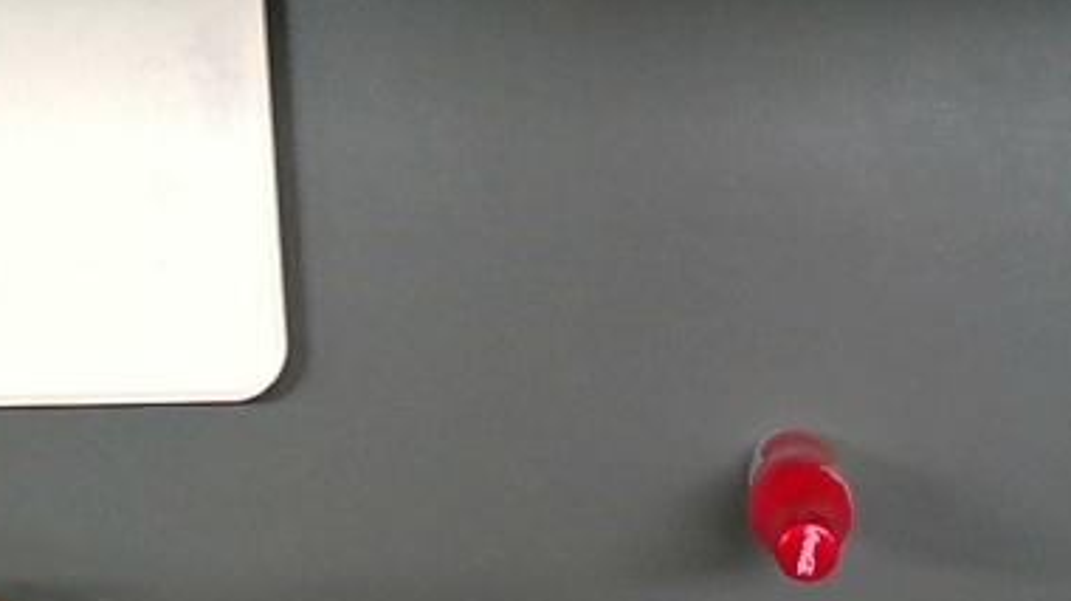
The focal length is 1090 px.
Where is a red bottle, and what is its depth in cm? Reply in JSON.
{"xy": [801, 506], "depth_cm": 49.4}
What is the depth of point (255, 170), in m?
0.643
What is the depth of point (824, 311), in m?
0.640
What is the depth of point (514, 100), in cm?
63.2
